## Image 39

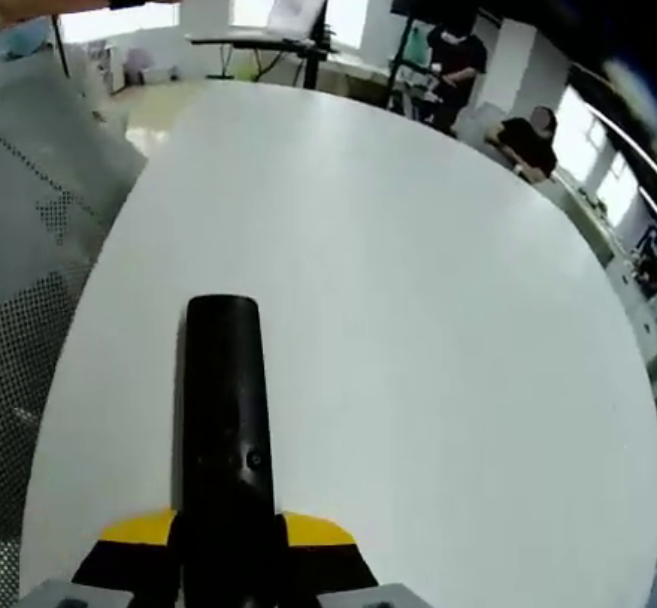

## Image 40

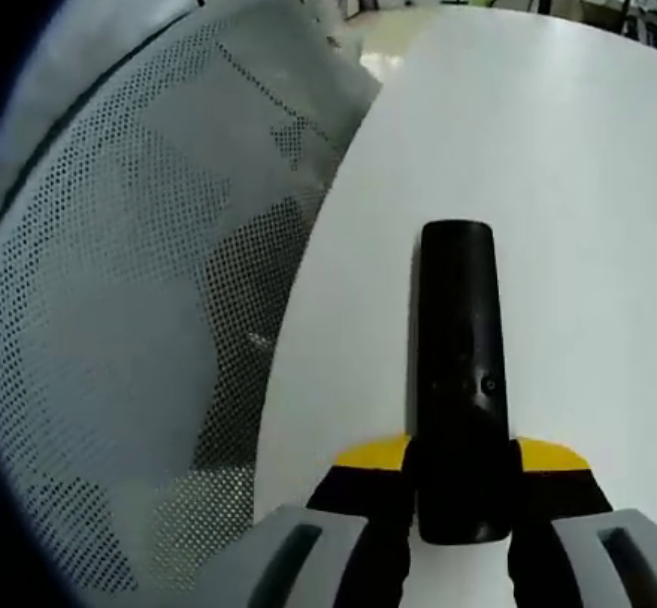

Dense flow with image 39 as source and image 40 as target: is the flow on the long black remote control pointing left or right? right
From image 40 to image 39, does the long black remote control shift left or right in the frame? left
